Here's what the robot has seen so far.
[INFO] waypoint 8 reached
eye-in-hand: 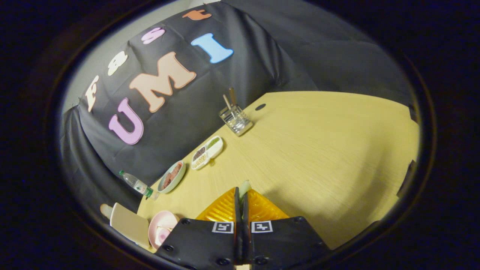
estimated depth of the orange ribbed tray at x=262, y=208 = 92 millimetres
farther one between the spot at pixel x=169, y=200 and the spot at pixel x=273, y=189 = the spot at pixel x=169, y=200
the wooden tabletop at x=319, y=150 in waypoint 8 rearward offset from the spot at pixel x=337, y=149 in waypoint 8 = 27 millimetres
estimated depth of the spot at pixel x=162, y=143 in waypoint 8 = 700 millimetres
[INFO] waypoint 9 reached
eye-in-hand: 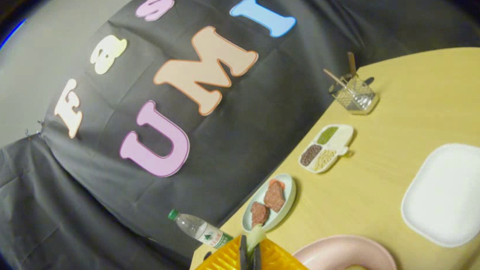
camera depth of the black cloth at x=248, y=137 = 801 millimetres
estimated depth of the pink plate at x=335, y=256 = 187 millimetres
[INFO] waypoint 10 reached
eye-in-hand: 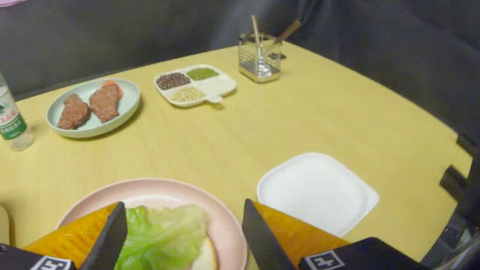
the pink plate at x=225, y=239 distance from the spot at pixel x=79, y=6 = 752 millimetres
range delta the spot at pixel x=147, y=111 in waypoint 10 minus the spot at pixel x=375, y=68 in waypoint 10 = -527 millimetres
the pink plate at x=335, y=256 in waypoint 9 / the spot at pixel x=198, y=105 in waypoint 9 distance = 754 millimetres
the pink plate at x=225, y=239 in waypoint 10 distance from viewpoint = 231 millimetres
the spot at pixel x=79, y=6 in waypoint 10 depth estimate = 483 millimetres
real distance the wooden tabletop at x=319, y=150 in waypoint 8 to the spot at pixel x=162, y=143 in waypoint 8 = 848 millimetres
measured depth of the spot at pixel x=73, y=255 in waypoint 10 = 71 millimetres
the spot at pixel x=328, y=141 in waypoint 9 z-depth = 487 millimetres
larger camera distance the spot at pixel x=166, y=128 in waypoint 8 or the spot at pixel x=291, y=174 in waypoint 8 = the spot at pixel x=166, y=128 in waypoint 8
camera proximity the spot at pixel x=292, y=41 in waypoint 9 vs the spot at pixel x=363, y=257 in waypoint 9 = the spot at pixel x=363, y=257 in waypoint 9
